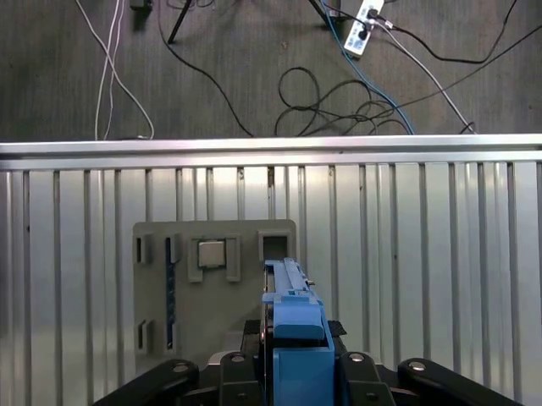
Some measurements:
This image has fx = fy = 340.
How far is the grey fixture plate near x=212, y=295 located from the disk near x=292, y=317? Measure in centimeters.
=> Roughly 31.8 centimeters
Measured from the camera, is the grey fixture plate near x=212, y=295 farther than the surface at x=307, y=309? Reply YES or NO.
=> YES
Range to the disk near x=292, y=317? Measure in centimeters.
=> Roughly 12.6 centimeters
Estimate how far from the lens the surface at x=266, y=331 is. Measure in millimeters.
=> Roughly 131 millimeters
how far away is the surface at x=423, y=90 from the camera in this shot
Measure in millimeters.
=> Roughly 1310 millimeters
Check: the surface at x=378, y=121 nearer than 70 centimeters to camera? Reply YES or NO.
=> NO
